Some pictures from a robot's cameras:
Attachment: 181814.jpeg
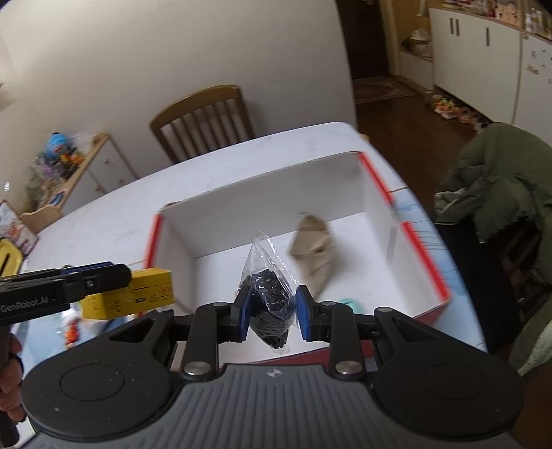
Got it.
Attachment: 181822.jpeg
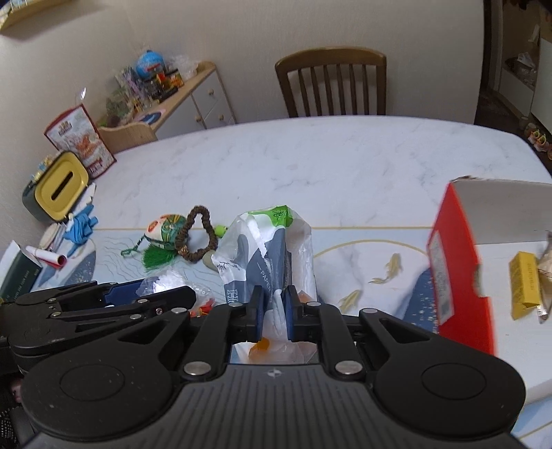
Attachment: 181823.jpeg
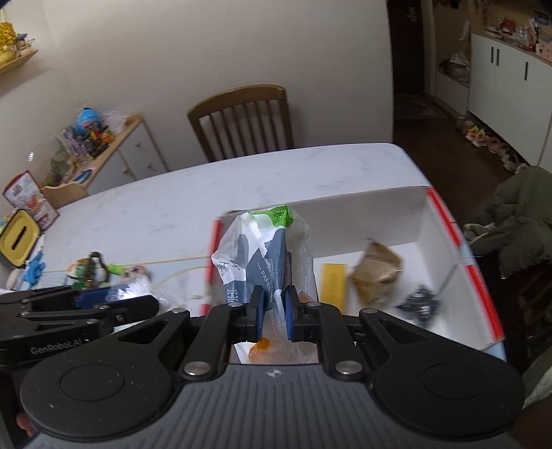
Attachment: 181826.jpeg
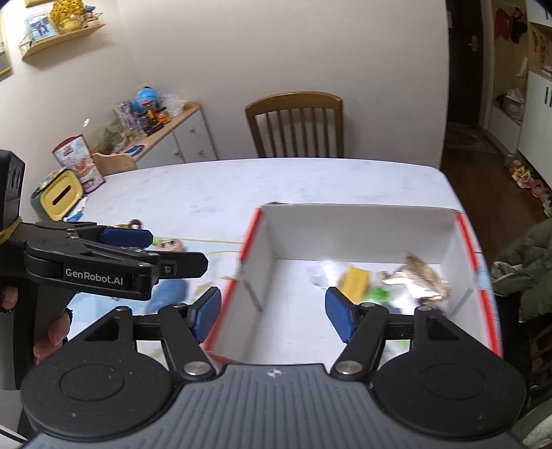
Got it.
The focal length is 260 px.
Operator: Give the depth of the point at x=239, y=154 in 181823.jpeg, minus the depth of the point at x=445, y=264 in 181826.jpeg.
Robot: 917 mm.
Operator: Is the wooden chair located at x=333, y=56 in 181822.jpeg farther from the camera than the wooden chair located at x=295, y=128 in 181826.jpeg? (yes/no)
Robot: No.
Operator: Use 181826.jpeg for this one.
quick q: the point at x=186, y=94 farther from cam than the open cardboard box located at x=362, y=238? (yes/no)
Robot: Yes.
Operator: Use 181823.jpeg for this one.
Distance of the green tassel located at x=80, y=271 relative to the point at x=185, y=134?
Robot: 1007 mm.
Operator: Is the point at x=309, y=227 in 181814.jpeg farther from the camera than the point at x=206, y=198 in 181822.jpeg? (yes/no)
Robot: No.
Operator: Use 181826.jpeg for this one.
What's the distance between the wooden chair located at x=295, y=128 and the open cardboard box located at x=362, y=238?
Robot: 964 mm.
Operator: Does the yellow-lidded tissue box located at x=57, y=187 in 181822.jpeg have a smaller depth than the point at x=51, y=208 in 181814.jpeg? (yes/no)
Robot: Yes.
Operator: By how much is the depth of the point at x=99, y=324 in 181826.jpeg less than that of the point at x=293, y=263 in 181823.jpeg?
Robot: 87 mm.
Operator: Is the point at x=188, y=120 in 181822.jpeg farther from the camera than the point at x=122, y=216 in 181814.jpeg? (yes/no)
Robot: Yes.
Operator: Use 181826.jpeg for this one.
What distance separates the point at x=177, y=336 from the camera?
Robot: 71 mm.
